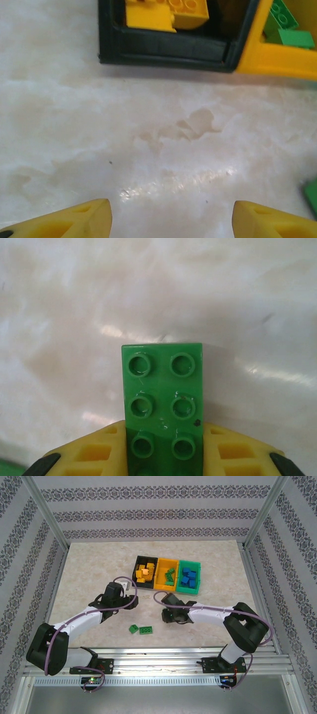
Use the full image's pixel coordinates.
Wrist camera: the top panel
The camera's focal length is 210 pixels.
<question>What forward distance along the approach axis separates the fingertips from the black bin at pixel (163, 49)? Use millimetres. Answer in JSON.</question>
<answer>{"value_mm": 115}</answer>
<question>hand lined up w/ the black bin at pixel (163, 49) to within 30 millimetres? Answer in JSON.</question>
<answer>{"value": false}</answer>
